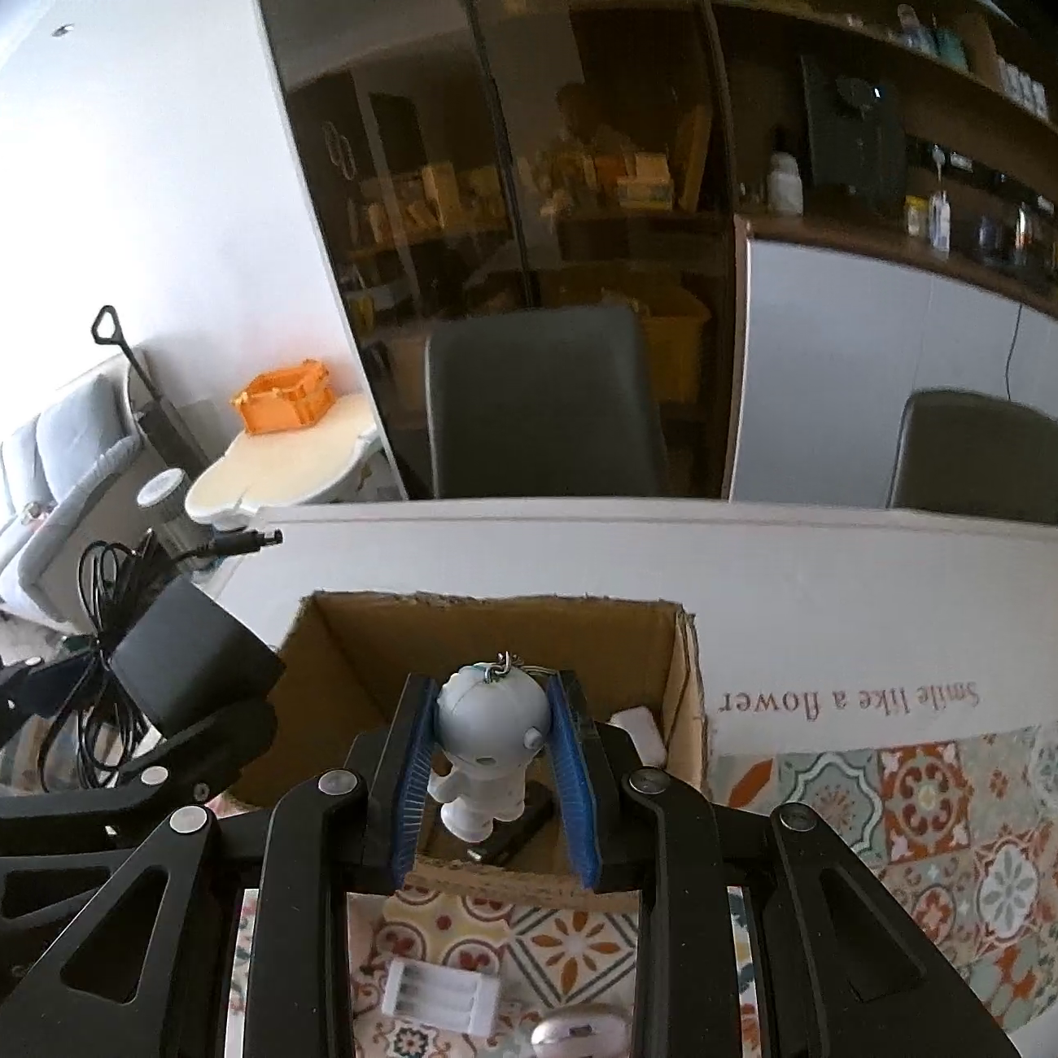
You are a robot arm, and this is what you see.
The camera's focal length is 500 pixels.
**Question:** If this photo were cropped to just its left half, would most of the box located at [350, 652] survive the crop?
A: yes B: no
**Answer:** A: yes

**Question:** Suppose the box located at [350, 652] gets bumped leftward in the photo. Does that move it toward the centre?
A: no B: yes
**Answer:** A: no

